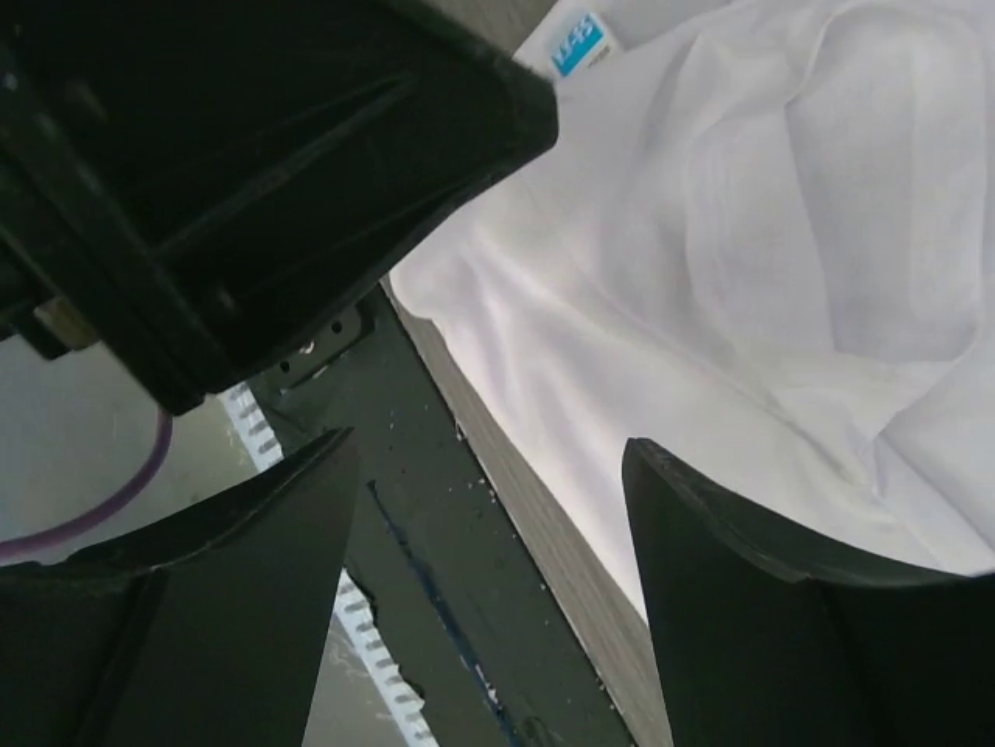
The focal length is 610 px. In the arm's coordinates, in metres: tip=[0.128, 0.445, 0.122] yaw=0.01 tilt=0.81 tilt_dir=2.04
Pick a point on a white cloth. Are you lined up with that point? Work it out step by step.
White cloth: at (737, 276)
Where the gripper would land if it went straight down: (603, 379)
Offset right in the picture ≈ 0.047 m
Offset up in the picture ≈ 0.041 m
Picture right, in the arm's axes = (cos(yaw), sin(yaw)) = (cos(0.01), sin(0.01)) = (1.000, 0.010)
Picture up, in the arm's axes = (-sin(yaw), cos(yaw)) = (-0.010, 1.000)
Move = offset right · picture right + offset up · picture up = 0.047 · (1.000, 0.010) + 0.041 · (-0.010, 1.000) = (0.047, 0.041) m
New position = tip + move = (0.128, 0.445) + (0.047, 0.041) = (0.175, 0.486) m
Length of the move = √(0.047² + 0.041²) = 0.062 m
Lined up (within 0.02 m)? 0.062 ≥ 0.02, so no
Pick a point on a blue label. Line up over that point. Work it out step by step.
Blue label: at (585, 35)
Where the gripper would land if it went straight down: (603, 379)
Offset right in the picture ≈ -0.008 m
Offset up in the picture ≈ 0.125 m
Picture right, in the arm's axes = (cos(yaw), sin(yaw)) = (cos(0.01), sin(0.01)) = (1.000, 0.010)
Picture up, in the arm's axes = (-sin(yaw), cos(yaw)) = (-0.010, 1.000)
Move = offset right · picture right + offset up · picture up = -0.008 · (1.000, 0.010) + 0.125 · (-0.010, 1.000) = (-0.009, 0.125) m
New position = tip + move = (0.128, 0.445) + (-0.009, 0.125) = (0.119, 0.570) m
Length of the move = √((-0.009)² + 0.125²) = 0.125 m
Lined up already (within 0.02 m)? 0.125 ≥ 0.02, so no
